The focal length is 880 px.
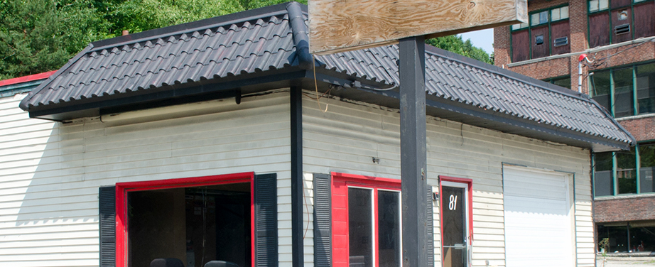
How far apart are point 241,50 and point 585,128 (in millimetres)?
6852

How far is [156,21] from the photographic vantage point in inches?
1658

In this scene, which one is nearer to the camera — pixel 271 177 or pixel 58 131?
pixel 271 177

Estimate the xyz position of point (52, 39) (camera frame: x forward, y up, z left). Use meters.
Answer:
(37.55, 3.96, 11.56)

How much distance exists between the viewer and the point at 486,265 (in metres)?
13.3

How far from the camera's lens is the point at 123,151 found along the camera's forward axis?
11.6m

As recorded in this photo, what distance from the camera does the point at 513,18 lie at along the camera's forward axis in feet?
25.4

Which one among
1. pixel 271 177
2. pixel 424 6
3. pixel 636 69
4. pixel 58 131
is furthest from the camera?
pixel 636 69

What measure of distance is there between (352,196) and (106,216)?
3212 millimetres

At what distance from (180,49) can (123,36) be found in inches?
43.7

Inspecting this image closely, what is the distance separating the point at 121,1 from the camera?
158 ft

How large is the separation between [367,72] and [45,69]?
97.4 feet

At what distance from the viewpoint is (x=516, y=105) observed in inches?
517

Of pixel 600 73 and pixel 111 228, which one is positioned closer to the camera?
pixel 111 228

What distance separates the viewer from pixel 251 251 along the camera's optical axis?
10.7 m

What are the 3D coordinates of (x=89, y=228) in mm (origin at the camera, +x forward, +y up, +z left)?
(11797, -1258, 3153)

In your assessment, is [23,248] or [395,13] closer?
[395,13]

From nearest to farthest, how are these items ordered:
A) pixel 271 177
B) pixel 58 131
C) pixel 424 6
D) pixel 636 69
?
1. pixel 424 6
2. pixel 271 177
3. pixel 58 131
4. pixel 636 69

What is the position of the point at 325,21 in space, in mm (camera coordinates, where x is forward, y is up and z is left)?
(8918, 1131, 14)

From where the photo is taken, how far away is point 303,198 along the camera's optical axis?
10.2 metres

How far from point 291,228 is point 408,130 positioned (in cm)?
262

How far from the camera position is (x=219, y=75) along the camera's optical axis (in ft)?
32.5

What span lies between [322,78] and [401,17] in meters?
1.60
